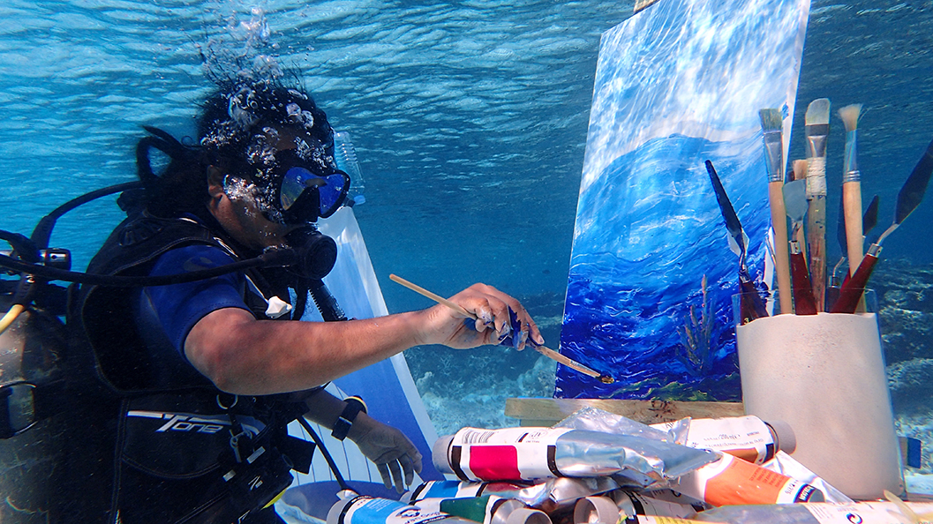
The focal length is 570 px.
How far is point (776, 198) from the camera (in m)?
0.649
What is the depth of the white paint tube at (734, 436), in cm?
58.9
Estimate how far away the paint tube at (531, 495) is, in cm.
49.2
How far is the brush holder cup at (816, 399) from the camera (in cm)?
57.9
